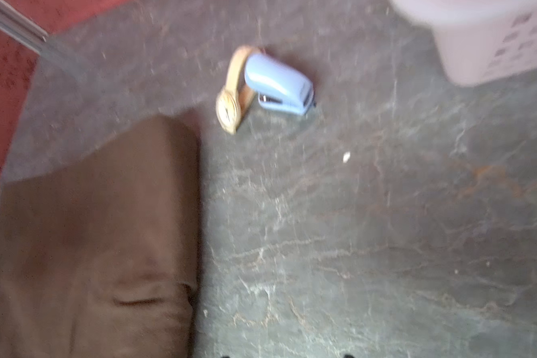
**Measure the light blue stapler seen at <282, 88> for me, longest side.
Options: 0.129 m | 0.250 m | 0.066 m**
0.066 m

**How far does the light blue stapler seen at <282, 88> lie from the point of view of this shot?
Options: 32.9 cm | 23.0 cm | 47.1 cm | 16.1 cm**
23.0 cm

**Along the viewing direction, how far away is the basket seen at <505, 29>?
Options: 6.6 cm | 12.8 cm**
12.8 cm

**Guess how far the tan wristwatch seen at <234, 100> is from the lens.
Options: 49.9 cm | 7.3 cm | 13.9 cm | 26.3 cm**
26.3 cm

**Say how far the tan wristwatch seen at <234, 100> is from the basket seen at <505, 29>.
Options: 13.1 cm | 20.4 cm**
20.4 cm

